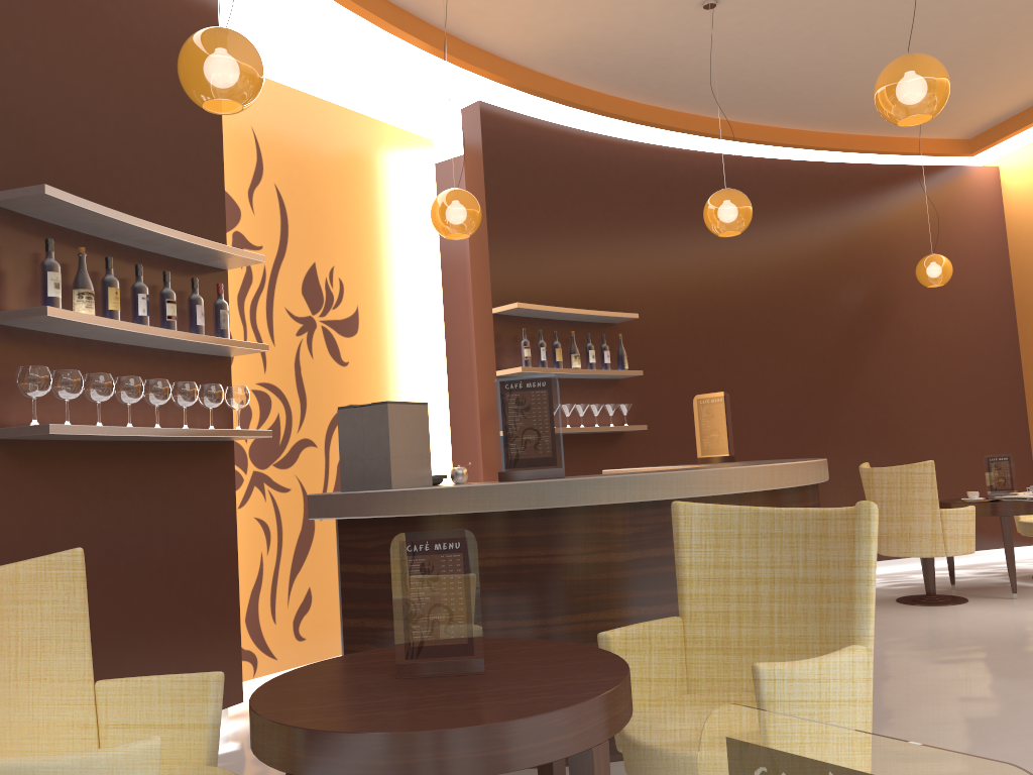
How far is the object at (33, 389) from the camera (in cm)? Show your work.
Edges: (33, 365), (33, 425)
Real size: about 22.0 cm
Size in pixels = 425 - 365 = 60 px
Focal length: about 890 px
Distance from the camera = focal length * real size / size in pixels = 890 * 22.0 / 60 = 326.3 cm
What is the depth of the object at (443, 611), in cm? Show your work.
Edges: (432, 531), (440, 675)
Real size: about 34.2 cm
Size in pixels = sqrt((440 - 432)^2 + (675 - 531)^2) = 144 px
Distance from the camera = focal length * real size / size in pixels = 890 * 34.2 / 144 = 211.4 cm
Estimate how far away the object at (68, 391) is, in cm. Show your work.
Edges: (67, 369), (67, 424)
Real size: about 21.2 cm
Size in pixels = 424 - 369 = 55 px
Distance from the camera = focal length * real size / size in pixels = 890 * 21.2 / 55 = 343.1 cm
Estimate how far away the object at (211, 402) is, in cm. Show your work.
Edges: (211, 383), (211, 429)
Real size: about 21.8 cm
Size in pixels = 429 - 383 = 46 px
Distance from the camera = focal length * real size / size in pixels = 890 * 21.8 / 46 = 421.8 cm
